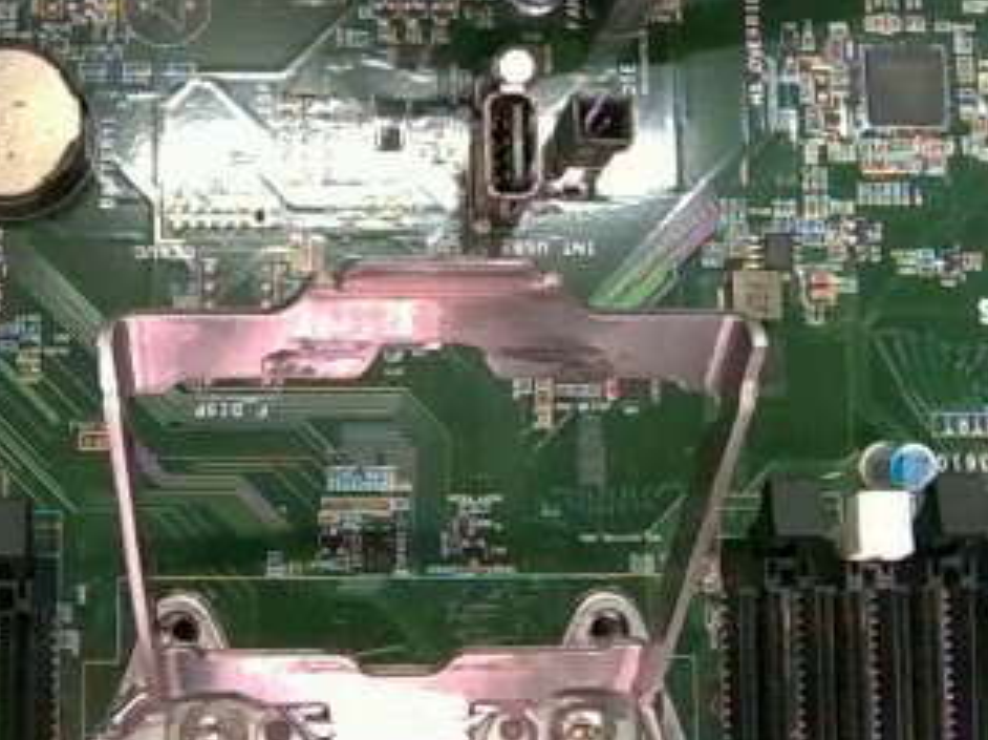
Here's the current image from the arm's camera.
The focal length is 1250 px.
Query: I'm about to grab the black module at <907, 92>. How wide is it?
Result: 12 millimeters.
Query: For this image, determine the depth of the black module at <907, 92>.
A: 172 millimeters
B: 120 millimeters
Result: A
